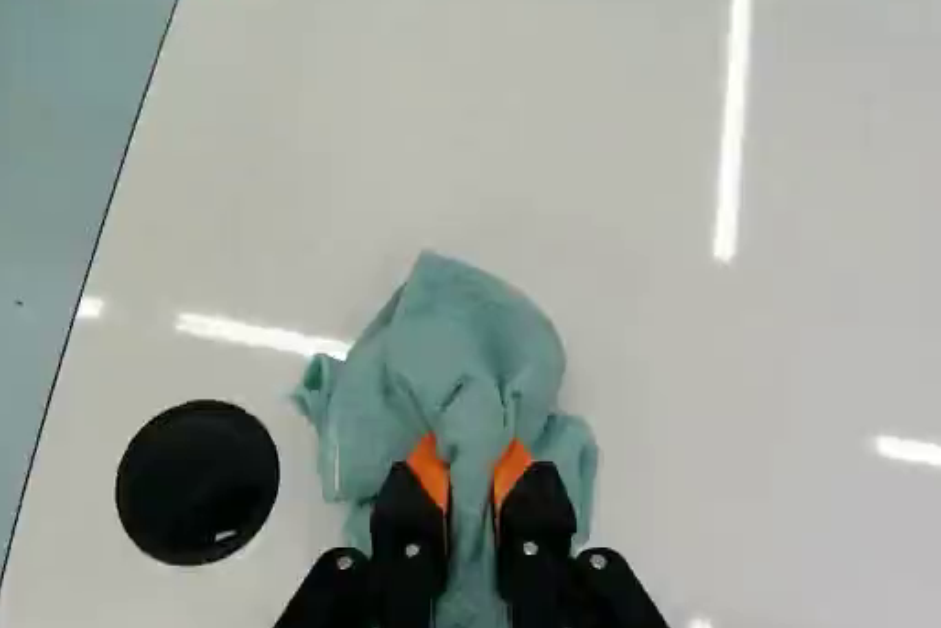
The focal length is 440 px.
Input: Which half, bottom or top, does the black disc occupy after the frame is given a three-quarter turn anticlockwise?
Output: top
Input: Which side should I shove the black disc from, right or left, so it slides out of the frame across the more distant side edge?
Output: left
